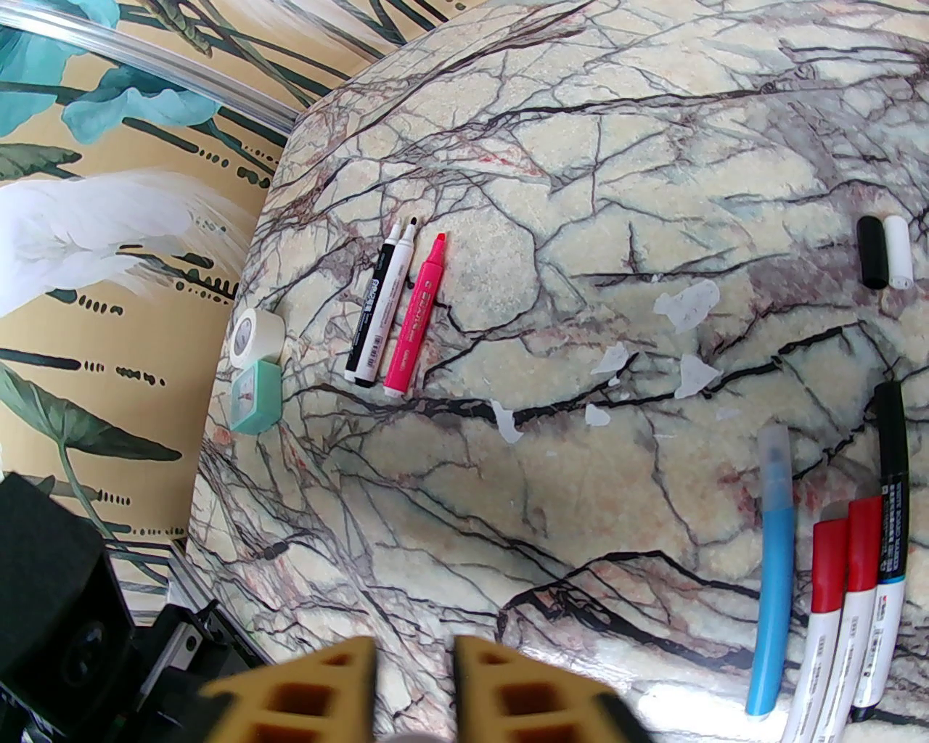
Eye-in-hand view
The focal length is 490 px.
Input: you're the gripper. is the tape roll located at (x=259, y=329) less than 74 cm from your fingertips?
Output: yep
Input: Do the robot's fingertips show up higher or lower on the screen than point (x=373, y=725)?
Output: higher
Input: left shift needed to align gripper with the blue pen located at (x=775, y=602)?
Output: nope
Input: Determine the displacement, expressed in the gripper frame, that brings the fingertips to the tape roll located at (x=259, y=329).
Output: 16.6 cm left, 9.5 cm down, 39.6 cm forward
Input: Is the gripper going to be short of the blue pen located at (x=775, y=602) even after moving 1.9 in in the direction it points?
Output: nope
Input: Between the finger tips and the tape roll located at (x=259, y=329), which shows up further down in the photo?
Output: the finger tips
